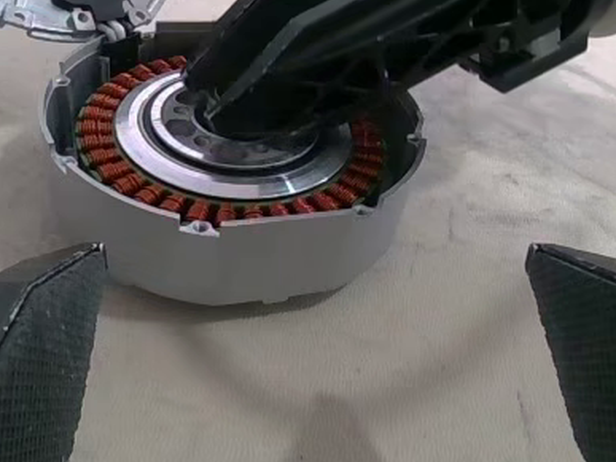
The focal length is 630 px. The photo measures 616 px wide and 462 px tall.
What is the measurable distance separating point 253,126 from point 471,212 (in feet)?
0.263

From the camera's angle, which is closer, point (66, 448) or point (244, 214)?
point (66, 448)

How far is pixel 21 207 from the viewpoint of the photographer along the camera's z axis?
0.515 ft

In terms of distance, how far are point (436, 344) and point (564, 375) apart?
56mm

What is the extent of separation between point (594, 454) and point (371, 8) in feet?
0.292

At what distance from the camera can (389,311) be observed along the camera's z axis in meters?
0.155

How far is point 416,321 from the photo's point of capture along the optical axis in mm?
154

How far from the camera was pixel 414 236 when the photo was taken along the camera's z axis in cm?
17.8

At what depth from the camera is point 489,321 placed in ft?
0.518

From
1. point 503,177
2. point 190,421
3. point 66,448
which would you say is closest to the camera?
point 66,448

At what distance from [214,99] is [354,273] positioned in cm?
5.2

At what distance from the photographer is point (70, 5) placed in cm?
14.2

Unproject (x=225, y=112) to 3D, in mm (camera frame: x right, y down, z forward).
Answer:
(-19, -26, 139)

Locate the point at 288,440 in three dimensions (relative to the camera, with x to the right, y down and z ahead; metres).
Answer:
(-0.004, 0.041, 0.124)

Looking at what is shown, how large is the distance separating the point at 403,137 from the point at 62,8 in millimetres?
87

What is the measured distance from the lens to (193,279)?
0.132 m

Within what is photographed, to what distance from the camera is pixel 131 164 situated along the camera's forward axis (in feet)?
0.438

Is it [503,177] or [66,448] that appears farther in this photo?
[503,177]

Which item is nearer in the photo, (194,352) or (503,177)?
(194,352)

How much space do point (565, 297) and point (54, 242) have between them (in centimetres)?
11.5

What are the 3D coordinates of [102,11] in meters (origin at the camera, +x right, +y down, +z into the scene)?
(-0.049, -0.052, 0.145)

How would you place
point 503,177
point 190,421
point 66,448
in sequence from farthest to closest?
point 503,177, point 190,421, point 66,448

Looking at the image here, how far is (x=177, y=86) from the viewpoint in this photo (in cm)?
15.2
